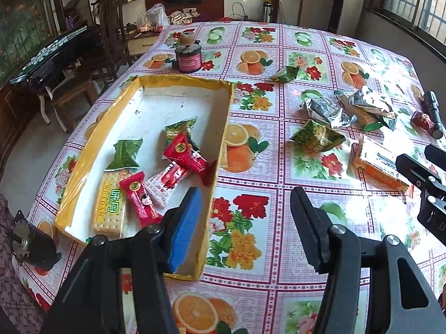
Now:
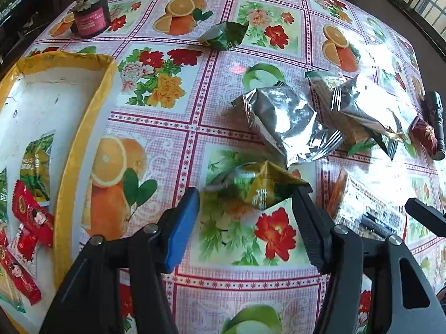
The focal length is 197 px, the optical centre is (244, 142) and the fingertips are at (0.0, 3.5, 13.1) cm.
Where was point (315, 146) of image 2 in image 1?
[344, 123]
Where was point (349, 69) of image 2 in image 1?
[360, 87]
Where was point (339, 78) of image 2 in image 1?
[353, 92]
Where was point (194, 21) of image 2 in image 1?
[263, 66]
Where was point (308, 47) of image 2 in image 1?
[333, 77]
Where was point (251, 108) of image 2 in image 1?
[310, 107]
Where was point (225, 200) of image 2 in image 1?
[304, 148]
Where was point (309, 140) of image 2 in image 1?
[340, 119]
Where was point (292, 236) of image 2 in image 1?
[340, 166]
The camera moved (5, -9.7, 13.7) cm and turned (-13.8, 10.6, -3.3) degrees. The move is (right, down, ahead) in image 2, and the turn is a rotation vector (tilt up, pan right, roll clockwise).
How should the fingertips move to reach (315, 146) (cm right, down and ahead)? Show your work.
Match in image 1: (344, 123)
Lens distortion: large, but it has little effect on this depth
With the camera's turn undone = (344, 123) rotated by (13.8, -10.6, 3.3) degrees = (307, 81)
Disparity in y = 81 − 146 = -65 px
Pixels from centre = 81 − 142 = -61 px
Depth = (focal length × move down − pixels from centre × move ahead) / disparity = (197 × (-9.7) − (-61) × 13.7) / (-65) = (-1910.9 − (-835.7)) / (-65) = -1075.2 / (-65) = 16.5 cm
Right of the camera ≈ 6.3 cm
Down from the camera ≈ 0.3 cm
Offset = (right, down, depth) − fingertips = (6.3, 0.3, 16.5) − (0.0, 3.5, 13.1) = (6.3, -3.2, 3.4) cm
Between the fingers? no
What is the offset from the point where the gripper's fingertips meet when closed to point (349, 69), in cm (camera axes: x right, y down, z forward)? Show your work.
Match in image 1: (360, 87)
Lens distortion: large, but it has little effect on this depth
With the camera's turn undone = (360, 87) rotated by (13.8, -10.6, 3.3) degrees = (328, 45)
Disparity in y = 45 − 69 = -24 px
Pixels from centre = 45 − 142 = -97 px
Depth = (focal length × move down − pixels from centre × move ahead) / disparity = (197 × (-9.7) − (-97) × 13.7) / (-24) = (-1910.9 − (-1328.9)) / (-24) = -582 / (-24) = 24.2 cm
Right of the camera ≈ 15.3 cm
Down from the camera ≈ -10.6 cm
Offset = (right, down, depth) − fingertips = (15.3, -10.6, 24.2) − (0.0, 3.5, 13.1) = (15.3, -14.1, 11.1) cm
Between the fingers? no
